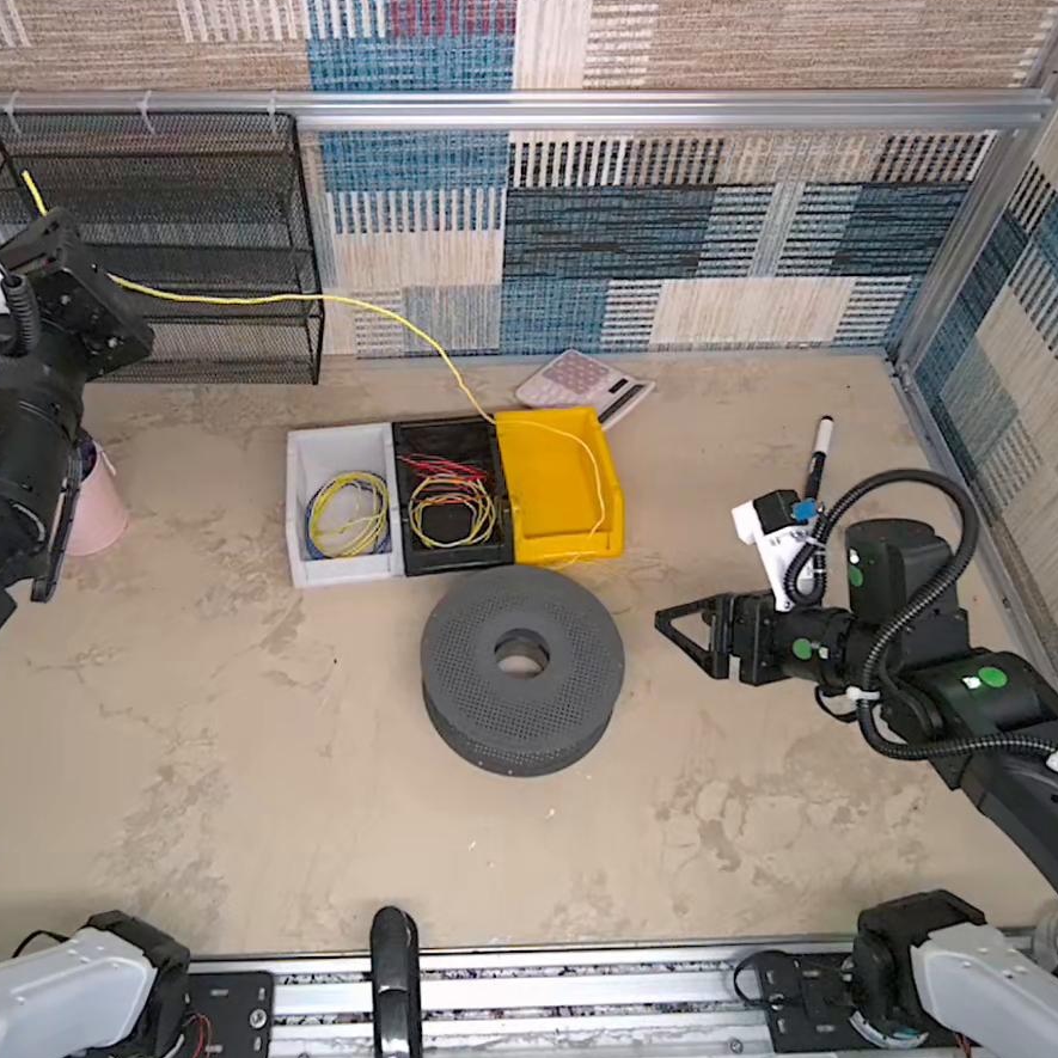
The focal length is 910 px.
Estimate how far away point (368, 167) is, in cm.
105.9
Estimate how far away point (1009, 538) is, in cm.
107.4
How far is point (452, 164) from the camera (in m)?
1.057
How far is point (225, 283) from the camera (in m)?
1.175
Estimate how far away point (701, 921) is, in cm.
79.7
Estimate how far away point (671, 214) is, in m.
1.119
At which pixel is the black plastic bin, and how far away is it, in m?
(450, 474), 1.011 m
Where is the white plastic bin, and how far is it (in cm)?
(312, 454), 107.1 cm
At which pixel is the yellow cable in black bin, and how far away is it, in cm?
(442, 488), 106.2 cm
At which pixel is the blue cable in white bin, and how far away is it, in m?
(378, 484), 1.031 m
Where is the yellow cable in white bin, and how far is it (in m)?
(359, 538), 1.014 m
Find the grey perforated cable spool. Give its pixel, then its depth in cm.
(524, 667), 93.4 cm
